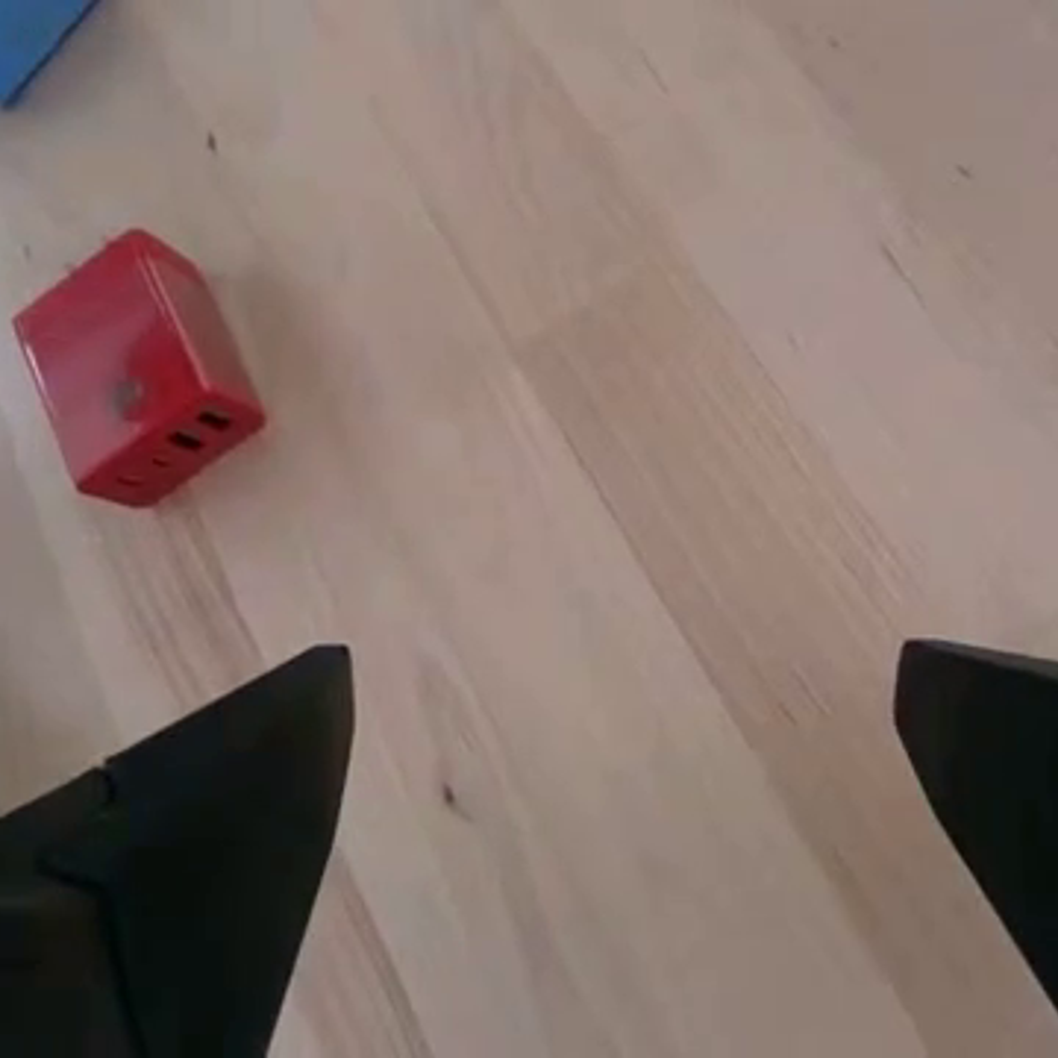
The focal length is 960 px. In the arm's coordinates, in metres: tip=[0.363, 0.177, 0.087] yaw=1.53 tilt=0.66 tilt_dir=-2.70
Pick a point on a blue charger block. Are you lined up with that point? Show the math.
Blue charger block: pixel (1, 72)
Going straight down, the gripper lands at: (760, 711)
Error right in the image ≈ -0.226 m
Error up in the image ≈ 0.198 m
Image right, in the arm's axes = (cos(yaw), sin(yaw)) = (cos(1.53), sin(1.53)) = (0.041, 0.999)
Image up, in the arm's axes = (-sin(yaw), cos(yaw)) = (-0.999, 0.041)
Move = error right · image right + error up · image up = -0.226 · (0.041, 0.999) + 0.198 · (-0.999, 0.041) = (-0.207, -0.218) m
Goal = tip + move = (0.363, 0.177) + (-0.207, -0.218) = (0.156, -0.041) m
Distance to move = √((-0.207)² + (-0.218)²) = 0.301 m
Lined up (within 0.02 m)? 0.301 ≥ 0.02, so no
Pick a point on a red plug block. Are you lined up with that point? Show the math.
Red plug block: pixel (130, 351)
Going straight down, the gripper lands at: (760, 711)
Error right in the image ≈ -0.147 m
Error up in the image ≈ 0.087 m
Image right, in the arm's axes = (cos(yaw), sin(yaw)) = (cos(1.53), sin(1.53)) = (0.041, 0.999)
Image up, in the arm's axes = (-sin(yaw), cos(yaw)) = (-0.999, 0.041)
Move = error right · image right + error up · image up = -0.147 · (0.041, 0.999) + 0.087 · (-0.999, 0.041) = (-0.093, -0.143) m
Goal = tip + move = (0.363, 0.177) + (-0.093, -0.143) = (0.270, 0.034) m
Distance to move = √((-0.093)² + (-0.143)²) = 0.171 m
Lined up (within 0.02 m)? 0.171 ≥ 0.02, so no
